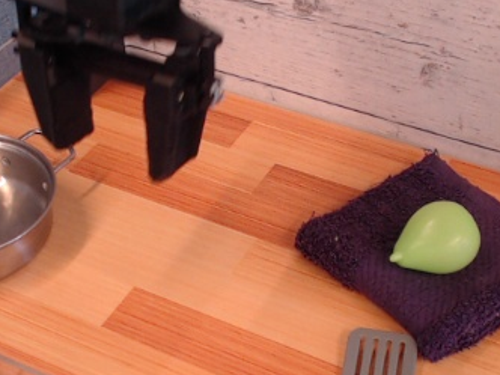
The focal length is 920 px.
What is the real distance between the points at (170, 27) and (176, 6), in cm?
2.2
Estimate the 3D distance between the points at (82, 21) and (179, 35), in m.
0.041
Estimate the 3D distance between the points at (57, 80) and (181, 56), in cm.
6.6
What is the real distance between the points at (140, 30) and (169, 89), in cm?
2.5
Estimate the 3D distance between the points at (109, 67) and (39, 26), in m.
0.036
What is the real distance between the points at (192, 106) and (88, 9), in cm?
5.5
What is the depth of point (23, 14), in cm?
38.8
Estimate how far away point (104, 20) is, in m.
0.356
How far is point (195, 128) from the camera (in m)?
0.391
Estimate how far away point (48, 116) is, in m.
0.397
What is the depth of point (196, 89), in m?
0.361
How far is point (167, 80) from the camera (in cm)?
35.4
